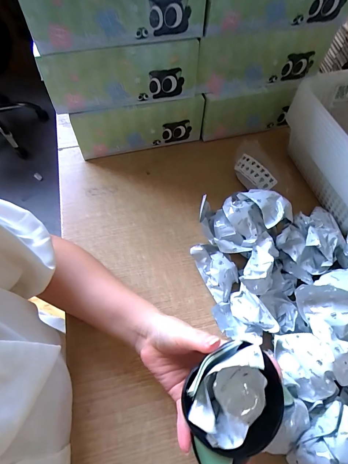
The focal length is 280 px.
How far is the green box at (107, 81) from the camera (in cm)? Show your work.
Endpoints: (45, 85), (197, 64)
Real size ~ 25.9 cm
Size in the image = sqrt((197 - 45)**2 + (85 - 64)**2) = 153 px
Depth = focal length * real size / size in the image = 280 * 25.9 / 153 = 47.4 cm
